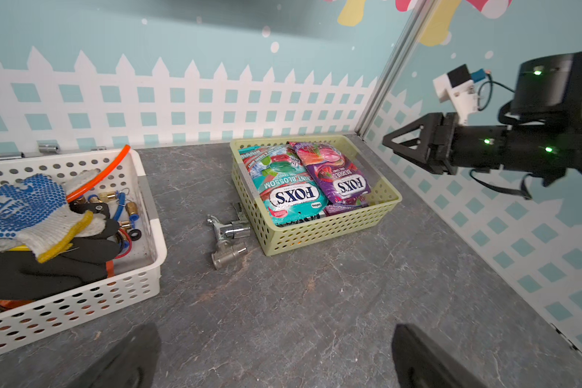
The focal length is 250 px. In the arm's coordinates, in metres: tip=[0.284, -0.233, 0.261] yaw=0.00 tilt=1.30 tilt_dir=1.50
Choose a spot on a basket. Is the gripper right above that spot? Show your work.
Basket: pixel (278, 240)
Going straight down, the gripper lands: below the picture
Gap right in the picture ≈ 0.057 m
Gap up in the picture ≈ 0.208 m
Picture right, in the arm's axes = (cos(yaw), sin(yaw)) = (cos(0.00), sin(0.00)) = (1.000, 0.000)
Picture up, in the arm's axes = (-sin(yaw), cos(yaw)) = (0.000, 1.000)
Move = gap right · picture right + gap up · picture up = 0.057 · (1.000, 0.000) + 0.208 · (0.000, 1.000) = (0.057, 0.208) m
New position = tip + move = (0.284, -0.233) + (0.057, 0.208) = (0.341, -0.025) m
Length of the move = √(0.057² + 0.208²) = 0.216 m
Lined up (within 0.02 m)? 0.216 ≥ 0.02, so no
